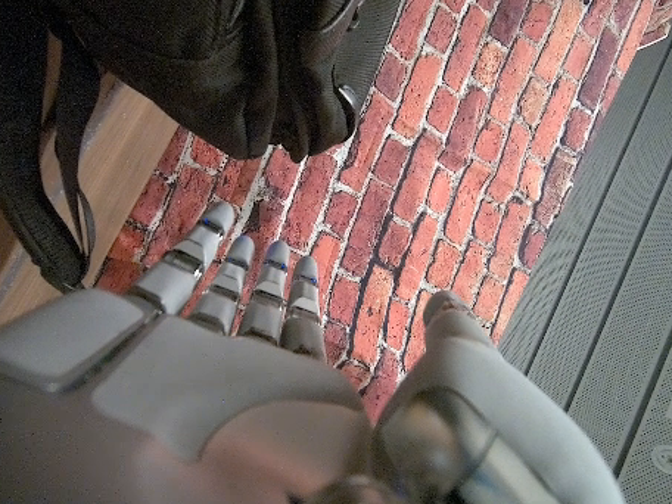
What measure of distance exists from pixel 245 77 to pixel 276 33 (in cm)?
2.6

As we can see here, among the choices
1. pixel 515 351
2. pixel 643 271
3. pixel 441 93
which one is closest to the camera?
pixel 441 93

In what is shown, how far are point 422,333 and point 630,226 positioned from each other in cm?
131.4

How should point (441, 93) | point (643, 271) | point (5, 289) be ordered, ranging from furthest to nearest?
point (643, 271) > point (441, 93) > point (5, 289)

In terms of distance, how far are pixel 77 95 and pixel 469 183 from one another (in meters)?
0.747

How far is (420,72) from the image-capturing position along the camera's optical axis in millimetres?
732

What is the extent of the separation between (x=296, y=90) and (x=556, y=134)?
0.884 metres

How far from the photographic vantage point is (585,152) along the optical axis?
2.886 ft

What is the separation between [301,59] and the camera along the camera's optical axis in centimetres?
15.7

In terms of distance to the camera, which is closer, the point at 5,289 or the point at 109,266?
the point at 5,289

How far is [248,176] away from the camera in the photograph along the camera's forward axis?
0.586 meters

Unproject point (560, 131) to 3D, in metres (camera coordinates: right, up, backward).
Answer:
(0.533, 0.266, -0.857)

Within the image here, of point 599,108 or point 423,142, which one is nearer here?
point 423,142

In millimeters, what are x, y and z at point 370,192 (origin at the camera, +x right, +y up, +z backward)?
(68, 114, -694)

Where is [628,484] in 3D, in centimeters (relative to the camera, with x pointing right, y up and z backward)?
(93.4, -69.5, -115.0)

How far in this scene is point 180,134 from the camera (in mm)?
551

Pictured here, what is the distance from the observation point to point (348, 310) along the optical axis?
0.659 m

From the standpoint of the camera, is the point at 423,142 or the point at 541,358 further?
the point at 541,358

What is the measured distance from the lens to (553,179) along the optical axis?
2.804 ft

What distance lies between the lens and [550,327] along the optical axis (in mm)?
1563

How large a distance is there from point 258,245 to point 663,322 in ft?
4.881

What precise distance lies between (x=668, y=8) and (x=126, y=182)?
1.398m

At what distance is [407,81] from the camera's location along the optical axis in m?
0.721
